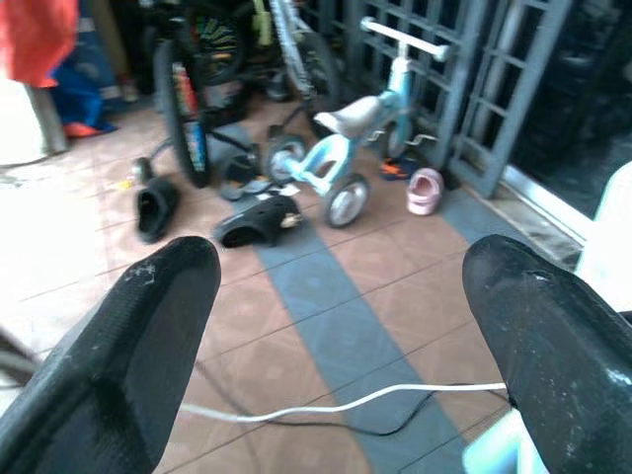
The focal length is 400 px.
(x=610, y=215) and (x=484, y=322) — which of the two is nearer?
(x=484, y=322)

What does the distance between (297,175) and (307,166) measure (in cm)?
4.5

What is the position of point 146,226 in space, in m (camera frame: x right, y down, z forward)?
(-0.524, -0.027, 1.223)

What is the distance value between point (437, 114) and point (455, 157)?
0.161 meters

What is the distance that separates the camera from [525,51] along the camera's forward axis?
1062 mm

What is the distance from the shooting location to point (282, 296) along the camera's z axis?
1.075m

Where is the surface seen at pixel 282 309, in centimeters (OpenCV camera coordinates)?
(-9.5, 19.2, 104.8)

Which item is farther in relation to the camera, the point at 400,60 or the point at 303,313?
the point at 400,60

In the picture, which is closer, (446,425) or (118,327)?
(118,327)

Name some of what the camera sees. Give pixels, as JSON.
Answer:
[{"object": "white cable", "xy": [335, 409]}]

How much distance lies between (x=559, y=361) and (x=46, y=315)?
124.7 centimetres

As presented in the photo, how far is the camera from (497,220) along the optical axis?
125.3 cm

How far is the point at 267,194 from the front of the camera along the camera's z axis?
53.40 inches

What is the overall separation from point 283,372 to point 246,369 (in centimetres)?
8.8

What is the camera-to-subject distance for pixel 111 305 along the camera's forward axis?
0.065 metres

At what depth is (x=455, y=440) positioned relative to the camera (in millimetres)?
828

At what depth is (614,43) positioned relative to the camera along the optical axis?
105.7cm

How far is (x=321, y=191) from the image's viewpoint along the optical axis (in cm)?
123.3
